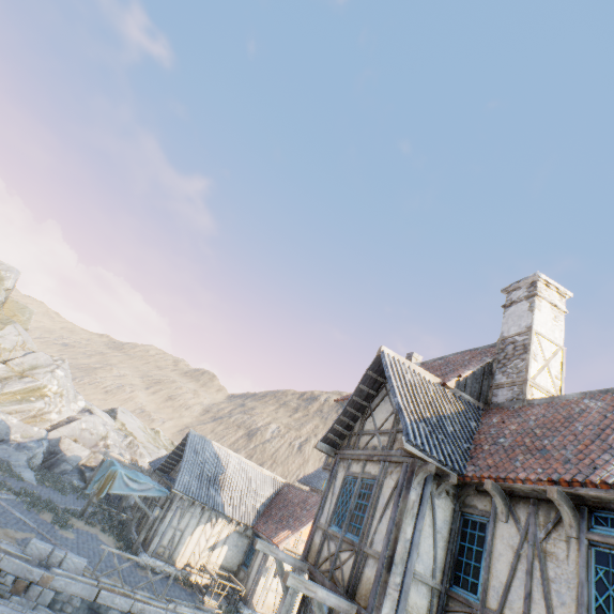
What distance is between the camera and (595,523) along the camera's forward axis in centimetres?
507

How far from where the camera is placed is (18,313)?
34828mm

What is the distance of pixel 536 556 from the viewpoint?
5.50 metres

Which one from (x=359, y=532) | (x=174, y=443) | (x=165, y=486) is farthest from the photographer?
(x=174, y=443)

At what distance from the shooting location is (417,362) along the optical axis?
1627 cm

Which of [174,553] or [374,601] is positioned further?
[174,553]

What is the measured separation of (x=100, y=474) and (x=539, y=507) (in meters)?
20.5

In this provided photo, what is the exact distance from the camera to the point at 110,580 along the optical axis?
13.1 meters

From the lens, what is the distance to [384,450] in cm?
856

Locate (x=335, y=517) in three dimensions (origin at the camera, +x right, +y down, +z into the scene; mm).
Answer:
(725, 5527, 8992)

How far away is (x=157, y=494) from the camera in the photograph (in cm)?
1785

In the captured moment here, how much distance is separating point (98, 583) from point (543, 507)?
48.4 feet

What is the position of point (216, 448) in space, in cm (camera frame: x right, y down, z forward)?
(-576, 901, 2143)

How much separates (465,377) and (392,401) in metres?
3.33

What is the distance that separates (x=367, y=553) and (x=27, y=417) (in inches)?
1166

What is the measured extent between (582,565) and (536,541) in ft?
2.35

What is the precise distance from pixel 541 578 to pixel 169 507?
17912 millimetres

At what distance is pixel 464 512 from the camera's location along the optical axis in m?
7.06

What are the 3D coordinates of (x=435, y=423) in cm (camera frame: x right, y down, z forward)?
(306, 279, 828)

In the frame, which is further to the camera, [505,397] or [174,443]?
[174,443]

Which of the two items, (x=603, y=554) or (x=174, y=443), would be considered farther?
(x=174, y=443)

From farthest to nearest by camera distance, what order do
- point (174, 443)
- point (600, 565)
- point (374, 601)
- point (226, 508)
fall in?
point (174, 443)
point (226, 508)
point (374, 601)
point (600, 565)

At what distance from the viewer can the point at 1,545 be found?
1123 cm
